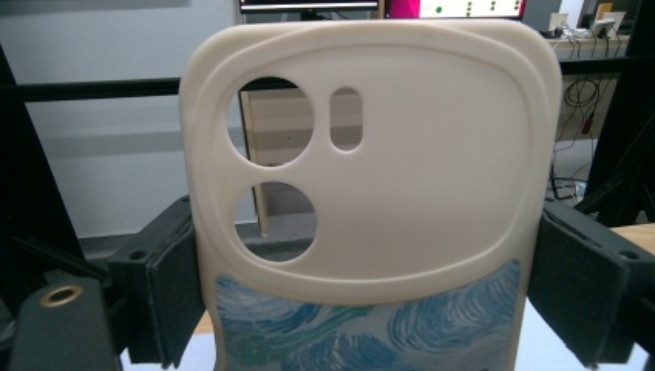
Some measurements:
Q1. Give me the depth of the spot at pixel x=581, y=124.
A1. Approximately 146 centimeters.

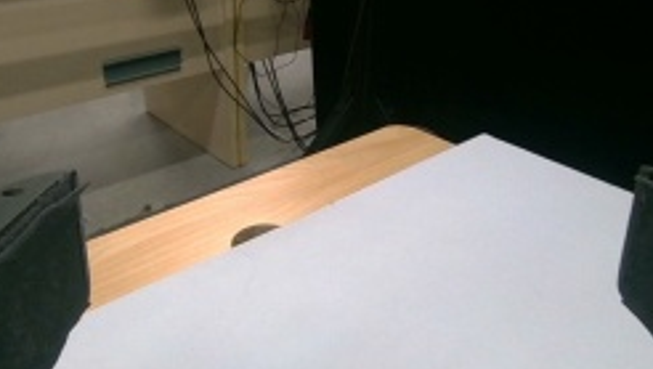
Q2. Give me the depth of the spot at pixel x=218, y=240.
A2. Approximately 43 centimeters.

